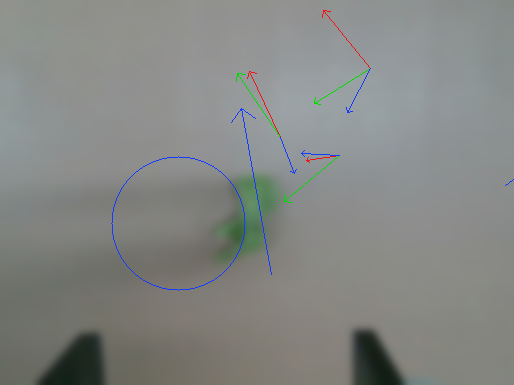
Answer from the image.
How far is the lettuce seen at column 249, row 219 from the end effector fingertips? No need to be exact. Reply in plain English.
Straight-line range from the fingertips to the lettuce seen at column 249, row 219: 400 millimeters.

